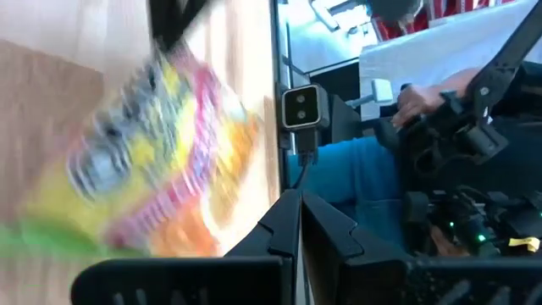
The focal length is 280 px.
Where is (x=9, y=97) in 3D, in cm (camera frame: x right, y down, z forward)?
(-11.4, -2.5, 11.7)

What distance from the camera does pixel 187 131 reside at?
199 mm

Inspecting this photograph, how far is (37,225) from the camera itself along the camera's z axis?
4.72 inches

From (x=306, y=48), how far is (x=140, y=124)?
219.9cm

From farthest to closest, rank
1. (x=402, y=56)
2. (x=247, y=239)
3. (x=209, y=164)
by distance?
(x=402, y=56) → (x=209, y=164) → (x=247, y=239)

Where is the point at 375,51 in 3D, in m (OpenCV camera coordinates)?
(0.642, -0.657, 1.722)

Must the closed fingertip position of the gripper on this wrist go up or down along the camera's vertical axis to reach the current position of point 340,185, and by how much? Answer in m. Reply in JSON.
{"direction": "down", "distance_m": 0.057}

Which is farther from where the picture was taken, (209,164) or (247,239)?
(209,164)

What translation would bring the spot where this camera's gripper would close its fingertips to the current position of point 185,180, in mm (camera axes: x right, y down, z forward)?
(-72, -2, 82)

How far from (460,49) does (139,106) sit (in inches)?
70.24

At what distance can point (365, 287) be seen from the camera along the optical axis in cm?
4.9

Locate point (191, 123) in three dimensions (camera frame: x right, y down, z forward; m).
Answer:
(-0.061, -0.024, 0.204)

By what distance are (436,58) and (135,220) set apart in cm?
179.2

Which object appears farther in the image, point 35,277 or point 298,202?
point 35,277

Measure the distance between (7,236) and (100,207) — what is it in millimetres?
37

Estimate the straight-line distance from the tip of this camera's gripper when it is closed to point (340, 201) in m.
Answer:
0.605

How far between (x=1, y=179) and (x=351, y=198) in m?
0.645

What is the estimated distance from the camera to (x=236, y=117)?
25.0 centimetres

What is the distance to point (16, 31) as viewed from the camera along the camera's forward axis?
0.123 meters

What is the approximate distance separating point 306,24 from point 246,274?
2460 mm

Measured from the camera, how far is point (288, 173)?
0.309 meters

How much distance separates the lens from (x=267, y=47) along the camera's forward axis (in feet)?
1.022

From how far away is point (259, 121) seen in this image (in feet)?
0.920

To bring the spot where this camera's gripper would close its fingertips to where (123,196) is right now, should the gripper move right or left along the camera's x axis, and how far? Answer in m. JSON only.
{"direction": "left", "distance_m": 0.095}

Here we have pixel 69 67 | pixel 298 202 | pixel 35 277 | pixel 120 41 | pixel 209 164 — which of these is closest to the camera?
pixel 298 202

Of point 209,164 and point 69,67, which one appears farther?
point 209,164

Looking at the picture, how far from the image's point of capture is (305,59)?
2.153 meters
